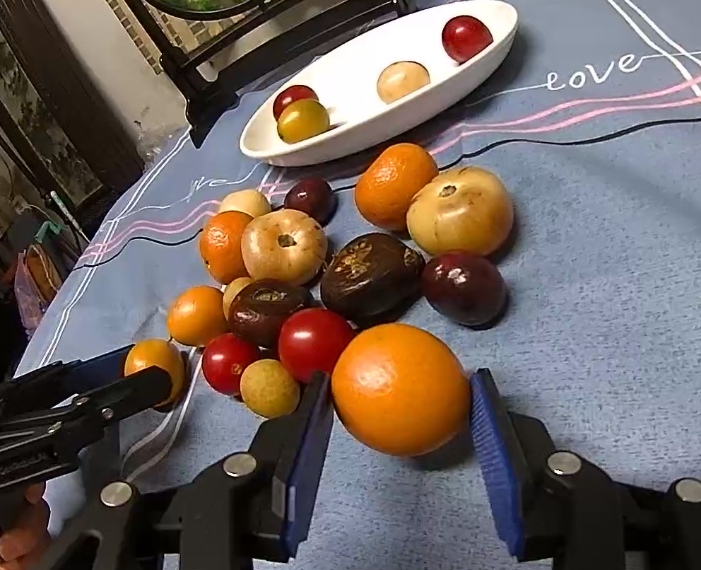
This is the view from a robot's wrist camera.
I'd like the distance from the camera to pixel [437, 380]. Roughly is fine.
0.11 meters
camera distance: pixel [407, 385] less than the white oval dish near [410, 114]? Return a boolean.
true
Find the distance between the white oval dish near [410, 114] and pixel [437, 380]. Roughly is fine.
0.19 meters
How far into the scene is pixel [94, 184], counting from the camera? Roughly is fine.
1.57 meters
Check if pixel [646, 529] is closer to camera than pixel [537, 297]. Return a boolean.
true
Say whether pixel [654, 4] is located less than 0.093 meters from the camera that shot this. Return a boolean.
false
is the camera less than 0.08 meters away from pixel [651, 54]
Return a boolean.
false
